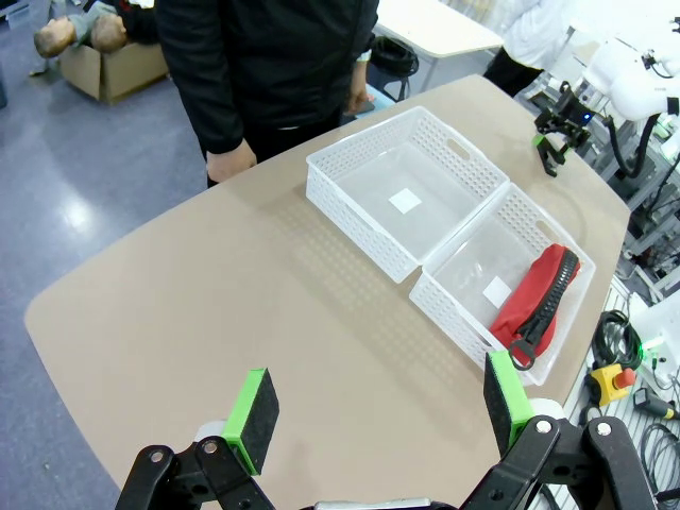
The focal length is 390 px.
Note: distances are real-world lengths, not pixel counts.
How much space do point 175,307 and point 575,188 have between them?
88.7cm

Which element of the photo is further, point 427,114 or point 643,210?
point 643,210

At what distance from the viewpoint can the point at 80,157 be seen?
1.596m

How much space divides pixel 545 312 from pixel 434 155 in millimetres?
368

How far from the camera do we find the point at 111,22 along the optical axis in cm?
141.3

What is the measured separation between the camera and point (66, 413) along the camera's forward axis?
101.9cm

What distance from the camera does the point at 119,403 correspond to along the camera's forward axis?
1.164 feet

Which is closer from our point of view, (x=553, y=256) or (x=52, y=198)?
(x=553, y=256)

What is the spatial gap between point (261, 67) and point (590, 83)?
66.2 cm

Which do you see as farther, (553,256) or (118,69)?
(118,69)

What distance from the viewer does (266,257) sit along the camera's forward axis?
50.1 centimetres

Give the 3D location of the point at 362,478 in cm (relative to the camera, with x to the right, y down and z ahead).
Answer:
(2.3, 24.1, 38.2)

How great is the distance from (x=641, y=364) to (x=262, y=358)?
892 mm

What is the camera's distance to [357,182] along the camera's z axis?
0.611 meters

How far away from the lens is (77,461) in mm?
946

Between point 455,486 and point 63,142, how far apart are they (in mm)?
2233

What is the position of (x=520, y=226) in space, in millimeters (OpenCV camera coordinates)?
(316, -61, 633)

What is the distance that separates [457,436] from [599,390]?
1.485 ft

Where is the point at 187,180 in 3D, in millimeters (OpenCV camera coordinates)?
(-715, -377, 1663)

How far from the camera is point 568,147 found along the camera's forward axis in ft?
2.556

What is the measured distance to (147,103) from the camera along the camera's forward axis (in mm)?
1871

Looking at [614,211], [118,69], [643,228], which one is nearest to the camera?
[614,211]

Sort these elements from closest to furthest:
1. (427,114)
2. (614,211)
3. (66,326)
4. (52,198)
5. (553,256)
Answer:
(66,326) → (553,256) → (427,114) → (614,211) → (52,198)
